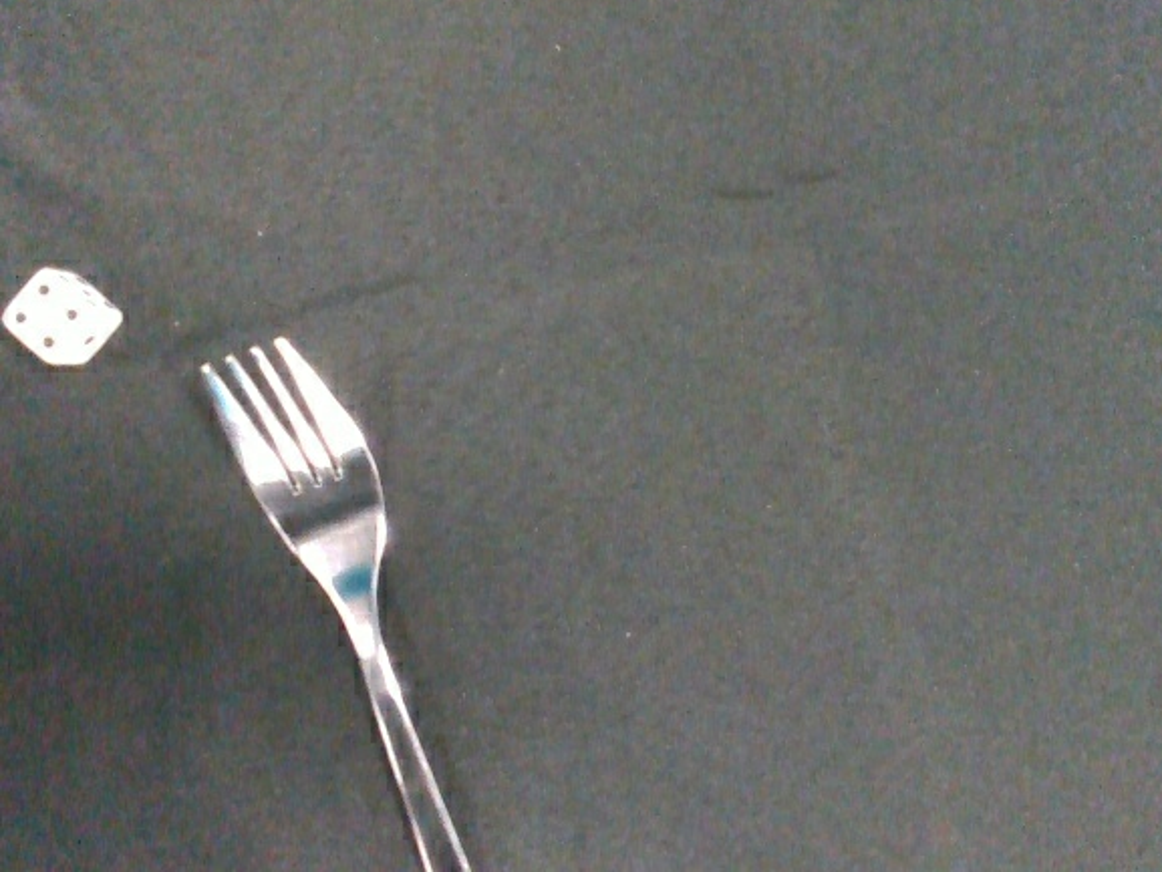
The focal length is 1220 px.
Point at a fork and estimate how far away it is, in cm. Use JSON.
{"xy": [321, 512], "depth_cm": 29.0}
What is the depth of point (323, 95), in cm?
29.0
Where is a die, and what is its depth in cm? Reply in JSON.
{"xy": [61, 317], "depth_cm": 29.3}
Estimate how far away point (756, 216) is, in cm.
28.7
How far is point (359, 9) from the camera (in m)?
0.290
